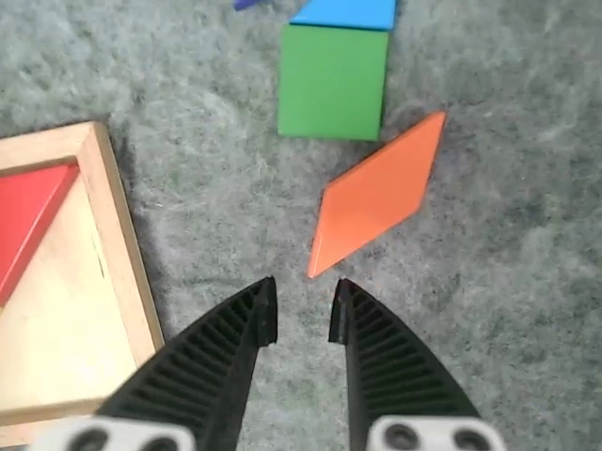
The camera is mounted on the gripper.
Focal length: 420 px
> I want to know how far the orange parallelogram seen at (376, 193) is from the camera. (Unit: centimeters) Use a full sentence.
Relative to the camera, the orange parallelogram seen at (376, 193) sits at a depth of 15.2 centimeters.
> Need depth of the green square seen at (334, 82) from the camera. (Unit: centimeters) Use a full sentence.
From the lens, the green square seen at (334, 82) is about 14.4 centimeters away.
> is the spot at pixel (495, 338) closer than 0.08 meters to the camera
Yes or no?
no
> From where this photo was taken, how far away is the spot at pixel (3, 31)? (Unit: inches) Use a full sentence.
In this image, the depth of the spot at pixel (3, 31) is roughly 6.1 inches.
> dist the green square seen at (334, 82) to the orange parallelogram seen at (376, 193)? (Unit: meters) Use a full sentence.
Between the green square seen at (334, 82) and the orange parallelogram seen at (376, 193), the distance is 0.041 meters.
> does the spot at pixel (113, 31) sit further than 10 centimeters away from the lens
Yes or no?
yes
